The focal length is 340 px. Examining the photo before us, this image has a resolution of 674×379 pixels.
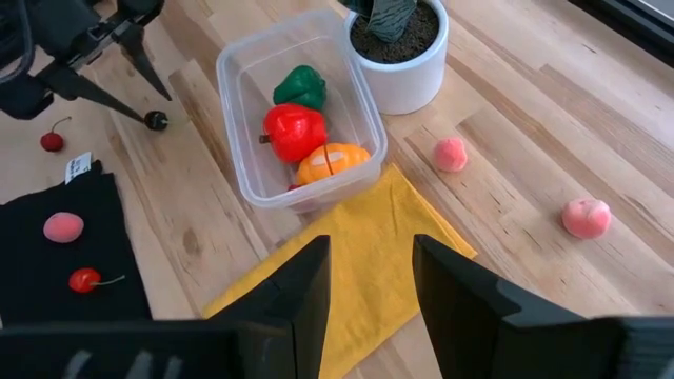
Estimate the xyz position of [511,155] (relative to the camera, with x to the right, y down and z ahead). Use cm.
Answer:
(15.7, -3.3, 32.1)

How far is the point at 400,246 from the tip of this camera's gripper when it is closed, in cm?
20.3

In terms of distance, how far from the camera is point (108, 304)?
0.34 m

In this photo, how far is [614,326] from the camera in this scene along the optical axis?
1.42 inches

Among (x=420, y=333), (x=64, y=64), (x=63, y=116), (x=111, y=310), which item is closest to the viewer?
(x=420, y=333)

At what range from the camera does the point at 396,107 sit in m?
0.34

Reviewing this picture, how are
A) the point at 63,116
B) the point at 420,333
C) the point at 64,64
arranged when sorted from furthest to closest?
1. the point at 63,116
2. the point at 64,64
3. the point at 420,333

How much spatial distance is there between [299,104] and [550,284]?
27.6 centimetres

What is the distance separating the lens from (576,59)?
33.7 centimetres

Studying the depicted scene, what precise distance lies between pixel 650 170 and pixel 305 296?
0.35 meters

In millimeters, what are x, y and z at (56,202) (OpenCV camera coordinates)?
(-338, 14, 396)

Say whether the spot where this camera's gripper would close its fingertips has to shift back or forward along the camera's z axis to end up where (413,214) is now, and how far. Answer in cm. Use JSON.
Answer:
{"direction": "forward", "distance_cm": 20.1}

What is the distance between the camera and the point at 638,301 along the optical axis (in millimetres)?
265

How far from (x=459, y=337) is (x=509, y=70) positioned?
13.69 inches

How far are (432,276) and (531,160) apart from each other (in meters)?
0.28

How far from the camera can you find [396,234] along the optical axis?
0.31 m

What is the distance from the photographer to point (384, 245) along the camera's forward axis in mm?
308

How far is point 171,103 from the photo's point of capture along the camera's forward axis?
42.7 centimetres

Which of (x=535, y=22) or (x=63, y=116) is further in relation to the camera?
(x=63, y=116)

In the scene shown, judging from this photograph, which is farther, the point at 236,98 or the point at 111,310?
the point at 111,310

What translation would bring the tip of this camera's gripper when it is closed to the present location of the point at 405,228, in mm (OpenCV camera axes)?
(45, 16, 200)

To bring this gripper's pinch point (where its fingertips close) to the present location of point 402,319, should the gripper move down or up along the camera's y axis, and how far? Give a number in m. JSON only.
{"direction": "down", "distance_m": 0.090}

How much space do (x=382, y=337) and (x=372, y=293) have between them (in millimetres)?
37

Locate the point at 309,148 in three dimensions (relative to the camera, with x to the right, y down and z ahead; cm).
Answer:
(-3.3, -4.0, 32.6)

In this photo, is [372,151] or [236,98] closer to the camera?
[236,98]

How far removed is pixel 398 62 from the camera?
0.30 m

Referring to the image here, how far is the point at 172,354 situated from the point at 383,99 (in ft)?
1.05
